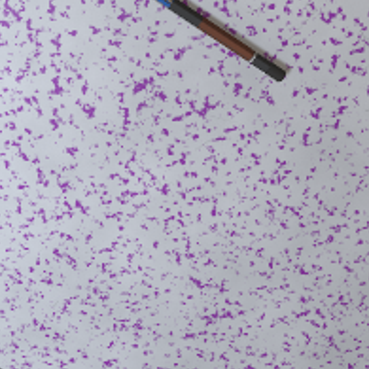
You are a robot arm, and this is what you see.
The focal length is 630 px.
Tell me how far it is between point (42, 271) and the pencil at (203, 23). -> Just about 20.8 centimetres.
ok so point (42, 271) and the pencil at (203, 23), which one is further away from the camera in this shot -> Point (42, 271), by depth.
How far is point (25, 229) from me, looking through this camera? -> Estimated at 41.2 centimetres.
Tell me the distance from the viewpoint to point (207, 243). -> I'd say 41.7 centimetres.
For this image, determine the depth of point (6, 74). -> About 34.9 centimetres.
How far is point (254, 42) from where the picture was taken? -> I'd say 33.8 centimetres.
